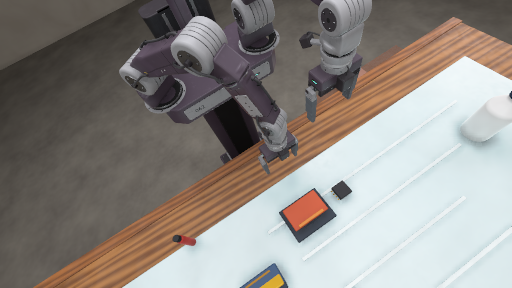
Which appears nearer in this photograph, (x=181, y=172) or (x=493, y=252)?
(x=493, y=252)

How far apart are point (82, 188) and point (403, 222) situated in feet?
8.22

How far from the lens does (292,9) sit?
109.84 inches

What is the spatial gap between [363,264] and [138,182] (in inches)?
75.25

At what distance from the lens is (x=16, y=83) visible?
124.49 inches

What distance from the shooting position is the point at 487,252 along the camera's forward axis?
65.6 cm

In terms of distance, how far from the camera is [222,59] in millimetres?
450

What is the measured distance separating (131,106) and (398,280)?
2.70 metres

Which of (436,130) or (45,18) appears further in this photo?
(45,18)

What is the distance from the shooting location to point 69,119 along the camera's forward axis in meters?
2.60

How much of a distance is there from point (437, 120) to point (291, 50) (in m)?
1.85

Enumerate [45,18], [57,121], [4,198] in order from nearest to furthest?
[4,198] < [57,121] < [45,18]

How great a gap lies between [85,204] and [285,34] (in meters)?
2.65

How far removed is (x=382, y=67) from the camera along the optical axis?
1.07 metres

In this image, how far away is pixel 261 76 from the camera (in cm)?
79.8

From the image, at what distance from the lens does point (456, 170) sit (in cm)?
78.0

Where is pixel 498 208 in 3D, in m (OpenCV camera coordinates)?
(0.756, 0.201, 0.706)

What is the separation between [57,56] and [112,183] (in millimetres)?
2586

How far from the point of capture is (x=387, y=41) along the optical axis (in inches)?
88.95

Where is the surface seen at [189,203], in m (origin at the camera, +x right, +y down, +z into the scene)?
(-0.275, 0.246, 0.936)

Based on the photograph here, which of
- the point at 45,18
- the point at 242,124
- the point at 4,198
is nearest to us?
the point at 242,124

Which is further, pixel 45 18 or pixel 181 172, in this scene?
pixel 45 18

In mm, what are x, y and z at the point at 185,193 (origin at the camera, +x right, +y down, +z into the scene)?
(-297, 209, 955)
